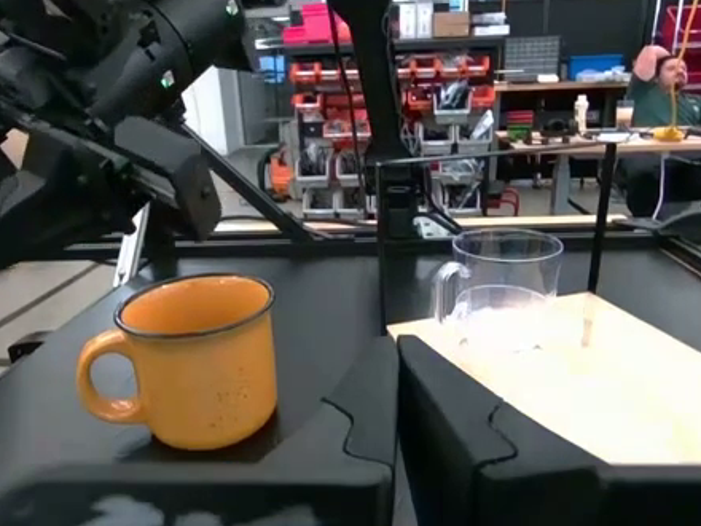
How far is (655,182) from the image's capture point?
242.1 centimetres

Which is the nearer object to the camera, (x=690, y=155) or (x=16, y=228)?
(x=16, y=228)

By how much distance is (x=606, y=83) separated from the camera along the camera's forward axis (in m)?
3.217

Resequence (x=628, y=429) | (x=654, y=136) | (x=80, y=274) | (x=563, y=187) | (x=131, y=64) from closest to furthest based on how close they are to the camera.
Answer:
(x=131, y=64), (x=628, y=429), (x=654, y=136), (x=563, y=187), (x=80, y=274)

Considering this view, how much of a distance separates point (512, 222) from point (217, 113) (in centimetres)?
453.0

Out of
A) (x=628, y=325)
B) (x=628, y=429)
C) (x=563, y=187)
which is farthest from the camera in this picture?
(x=563, y=187)

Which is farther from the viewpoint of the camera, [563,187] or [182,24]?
[563,187]

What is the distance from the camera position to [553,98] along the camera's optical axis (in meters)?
3.302

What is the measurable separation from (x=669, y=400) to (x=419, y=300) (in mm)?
292

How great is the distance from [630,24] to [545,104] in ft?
2.422

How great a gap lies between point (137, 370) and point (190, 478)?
33.5cm

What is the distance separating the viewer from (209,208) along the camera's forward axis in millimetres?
232

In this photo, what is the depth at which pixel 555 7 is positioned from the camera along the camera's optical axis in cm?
327.2

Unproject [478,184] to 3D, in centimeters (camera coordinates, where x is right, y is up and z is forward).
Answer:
(60.2, 37.0, 244.3)

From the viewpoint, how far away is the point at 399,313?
0.547 m

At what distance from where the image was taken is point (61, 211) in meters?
0.226

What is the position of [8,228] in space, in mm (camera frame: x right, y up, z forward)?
(-144, 14, 215)

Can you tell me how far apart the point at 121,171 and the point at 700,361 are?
37.1cm

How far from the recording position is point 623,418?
11.73 inches

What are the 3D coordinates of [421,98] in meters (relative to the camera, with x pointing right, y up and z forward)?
(0.286, 0.667, 2.100)

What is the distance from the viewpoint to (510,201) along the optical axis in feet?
11.088

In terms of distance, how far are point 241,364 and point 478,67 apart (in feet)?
6.425

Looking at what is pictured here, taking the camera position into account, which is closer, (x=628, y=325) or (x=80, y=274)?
(x=628, y=325)
